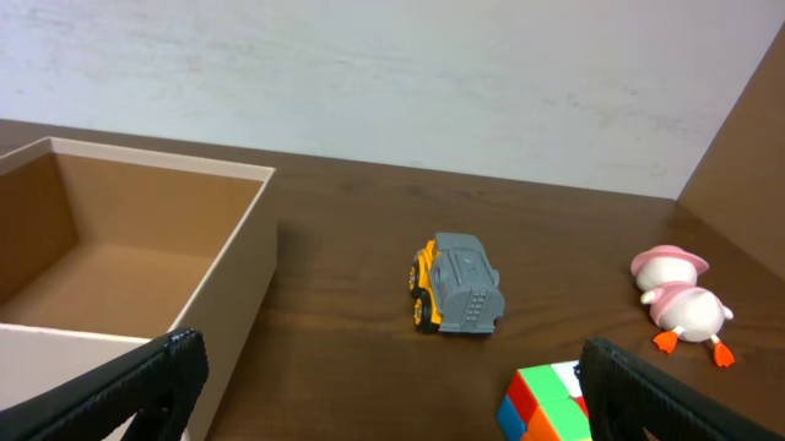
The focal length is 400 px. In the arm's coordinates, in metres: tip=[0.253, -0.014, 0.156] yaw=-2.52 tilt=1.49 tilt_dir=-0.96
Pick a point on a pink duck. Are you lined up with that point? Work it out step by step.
Pink duck: at (688, 311)
Where the gripper would land if lowered straight down: below the picture
Gap right in the picture ≈ 0.274 m
Gap up in the picture ≈ 0.197 m
Picture right, in the arm's axes = (cos(yaw), sin(yaw)) = (cos(-2.52), sin(-2.52)) = (-0.813, -0.582)
Picture up, in the arm's axes = (-sin(yaw), cos(yaw)) = (0.582, -0.813)
Move = gap right × picture right + gap up × picture up = 0.274 × (-0.813, -0.582) + 0.197 × (0.582, -0.813) = (-0.108, -0.320) m
Target = tip + move = (0.253, -0.014) + (-0.108, -0.320) = (0.145, -0.334) m
Length of the move = √((-0.108)² + (-0.320)²) = 0.338 m
Lined up (within 0.02 m)? 0.338 ≥ 0.02, so no
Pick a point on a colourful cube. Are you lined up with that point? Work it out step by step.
Colourful cube: at (543, 415)
Where the gripper would land if lowered straight down: below the picture
Gap right in the picture ≈ 0.100 m
Gap up in the picture ≈ 0.078 m
Picture right, in the arm's axes = (cos(yaw), sin(yaw)) = (cos(-2.52), sin(-2.52)) = (-0.813, -0.582)
Picture up, in the arm's axes = (-sin(yaw), cos(yaw)) = (0.582, -0.813)
Move = gap right × picture right + gap up × picture up = 0.100 × (-0.813, -0.582) + 0.078 × (0.582, -0.813) = (-0.036, -0.122) m
Target = tip + move = (0.253, -0.014) + (-0.036, -0.122) = (0.217, -0.136) m
Length of the move = √((-0.036)² + (-0.122)²) = 0.127 m
Lined up (within 0.02 m)? 0.127 ≥ 0.02, so no
